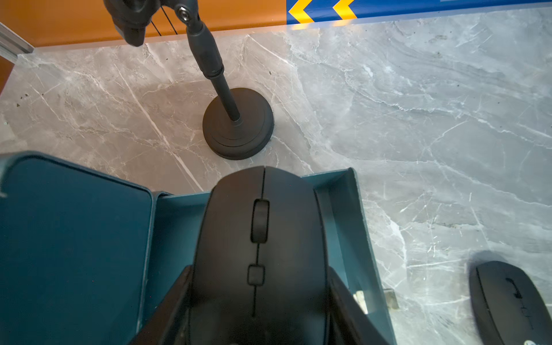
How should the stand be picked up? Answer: Grip it firmly by its upright pole and lift it straight up, keeping the heavy-looking base level.
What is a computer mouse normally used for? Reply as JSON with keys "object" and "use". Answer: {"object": "computer mouse", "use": "moving a pointer and clicking on a computer screen"}
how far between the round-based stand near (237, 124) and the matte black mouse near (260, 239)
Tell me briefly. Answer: Estimated: 240 millimetres.
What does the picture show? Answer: A gripper's view of a black computer mouse held over an open teal box, with a black round-based stand and another dark mouse on a grey marbled surface.
